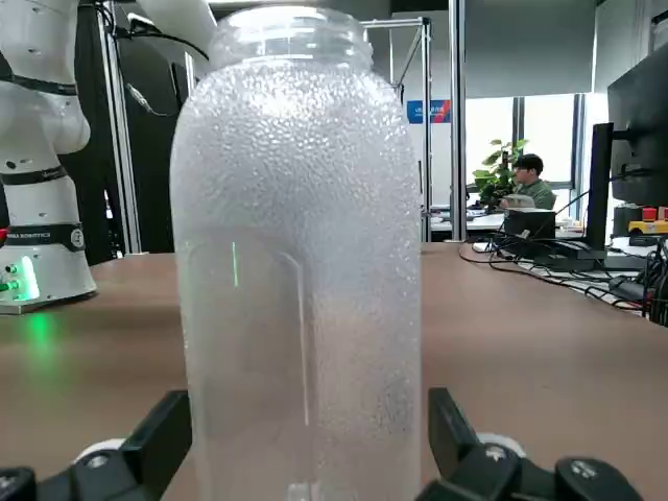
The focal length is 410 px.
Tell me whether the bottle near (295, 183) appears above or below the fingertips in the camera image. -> Above.
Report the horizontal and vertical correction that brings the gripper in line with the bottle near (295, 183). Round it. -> 0 centimeters left, 8 centimeters up.
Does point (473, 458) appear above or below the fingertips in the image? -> Below.
